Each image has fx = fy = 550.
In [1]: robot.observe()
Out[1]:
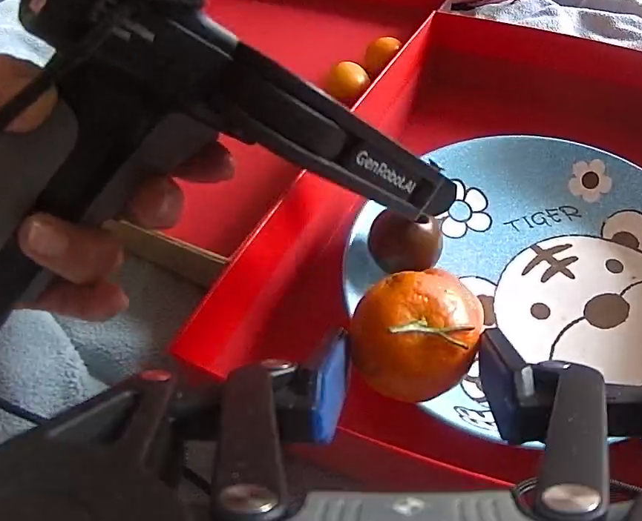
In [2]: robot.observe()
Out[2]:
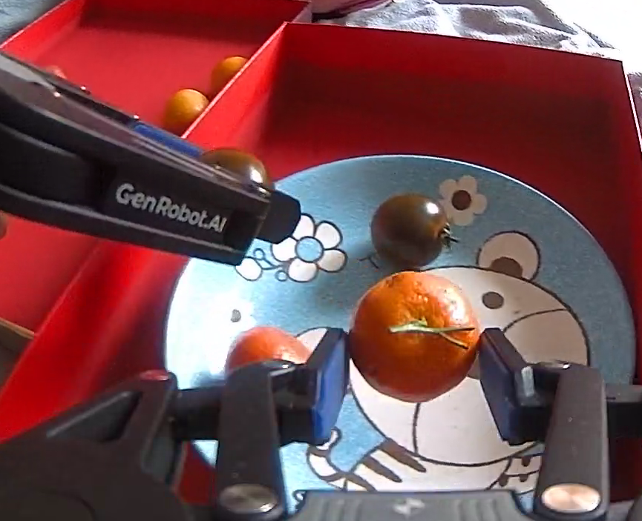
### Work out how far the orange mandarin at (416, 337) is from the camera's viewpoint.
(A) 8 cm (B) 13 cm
(B) 13 cm

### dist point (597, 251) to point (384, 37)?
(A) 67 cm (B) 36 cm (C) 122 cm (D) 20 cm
(D) 20 cm

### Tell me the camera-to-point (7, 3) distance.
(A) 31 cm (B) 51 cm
(B) 51 cm

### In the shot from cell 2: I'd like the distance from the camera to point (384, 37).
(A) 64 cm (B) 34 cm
(B) 34 cm

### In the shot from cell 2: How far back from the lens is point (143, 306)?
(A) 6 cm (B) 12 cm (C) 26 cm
(C) 26 cm

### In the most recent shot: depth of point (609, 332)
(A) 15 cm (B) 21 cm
(B) 21 cm

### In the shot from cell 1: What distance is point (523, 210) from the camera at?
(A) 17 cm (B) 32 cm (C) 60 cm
(B) 32 cm

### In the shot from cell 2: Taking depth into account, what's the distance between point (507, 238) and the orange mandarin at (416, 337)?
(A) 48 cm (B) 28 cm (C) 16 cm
(C) 16 cm

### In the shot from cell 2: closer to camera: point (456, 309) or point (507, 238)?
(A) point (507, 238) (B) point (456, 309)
(B) point (456, 309)

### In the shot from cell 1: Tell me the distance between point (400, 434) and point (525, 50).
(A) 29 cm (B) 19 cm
(A) 29 cm

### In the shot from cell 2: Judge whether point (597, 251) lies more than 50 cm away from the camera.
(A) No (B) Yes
(A) No

